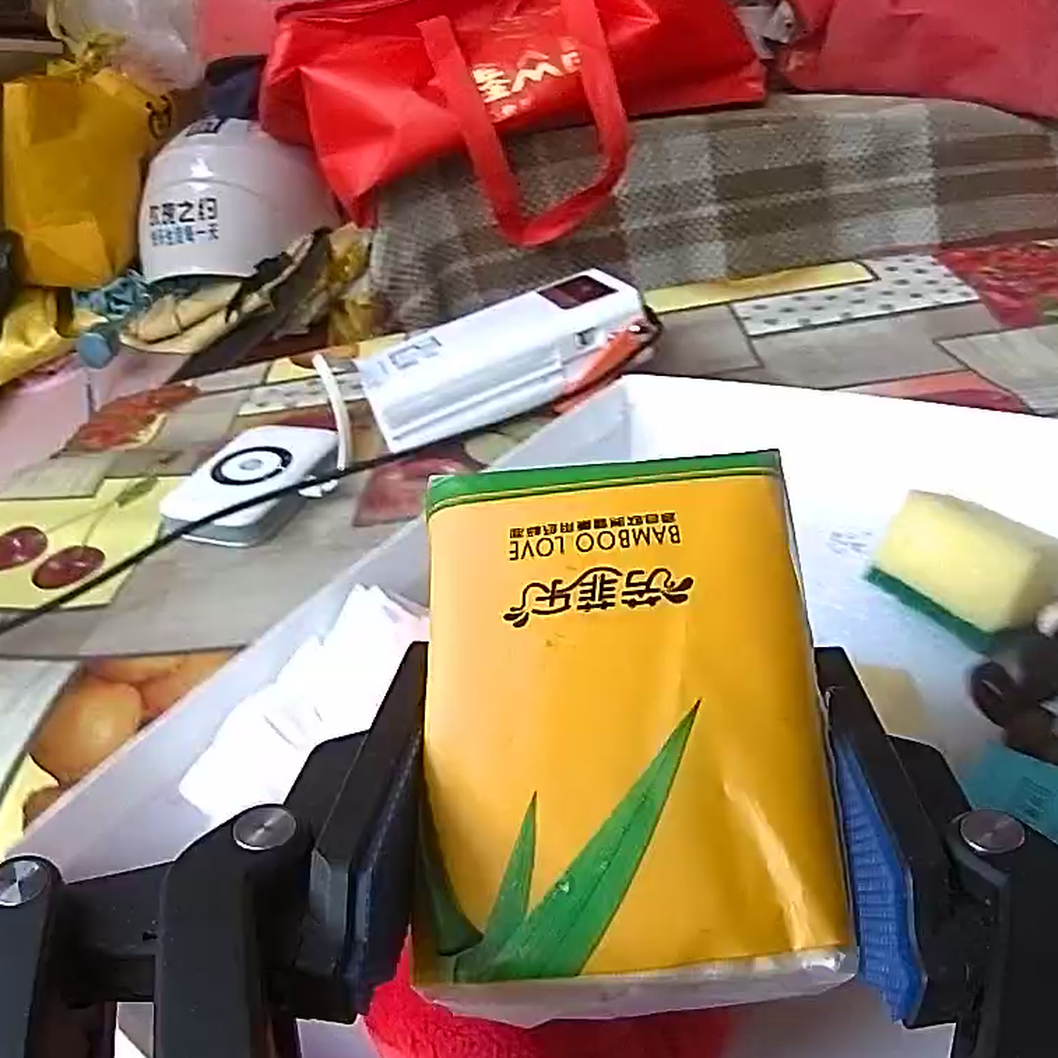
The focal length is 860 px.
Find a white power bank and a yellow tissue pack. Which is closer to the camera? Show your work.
White power bank: pixel (509, 368), depth ≈ 42.5 cm
Yellow tissue pack: pixel (621, 724), depth ≈ 9.4 cm
Compare the depths: 9.4 < 42.5
Answer: yellow tissue pack
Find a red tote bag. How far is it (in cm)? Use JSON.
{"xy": [495, 67], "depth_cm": 62.5}
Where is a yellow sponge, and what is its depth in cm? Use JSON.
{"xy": [970, 549], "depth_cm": 21.2}
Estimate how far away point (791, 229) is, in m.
0.718
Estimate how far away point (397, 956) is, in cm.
7.5
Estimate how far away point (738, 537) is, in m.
0.110
